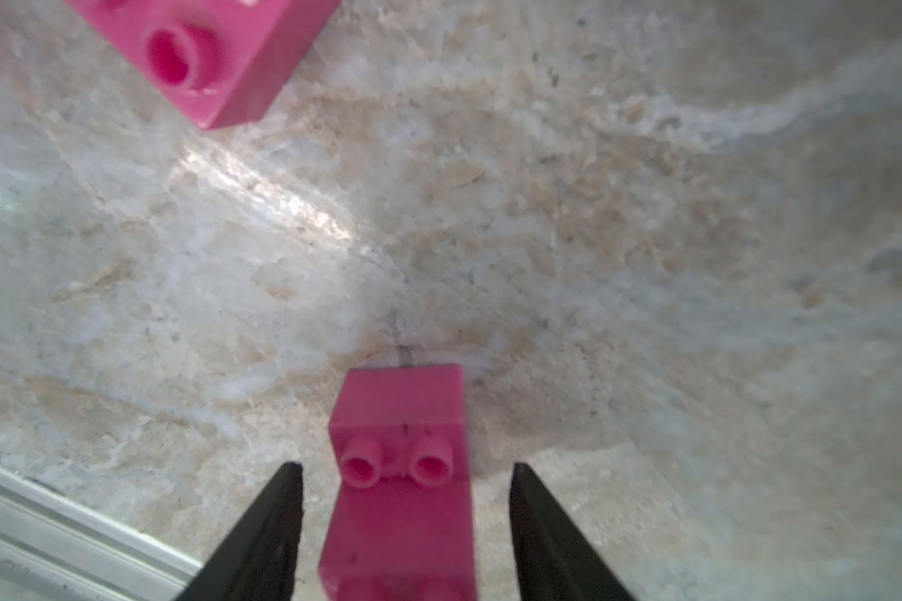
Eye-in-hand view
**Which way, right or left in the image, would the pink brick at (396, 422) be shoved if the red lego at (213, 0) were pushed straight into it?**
right

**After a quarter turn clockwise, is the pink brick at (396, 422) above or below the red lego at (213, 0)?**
below

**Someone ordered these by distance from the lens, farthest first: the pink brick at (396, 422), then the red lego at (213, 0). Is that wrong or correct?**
correct

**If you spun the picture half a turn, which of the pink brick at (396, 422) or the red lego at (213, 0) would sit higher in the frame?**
the pink brick

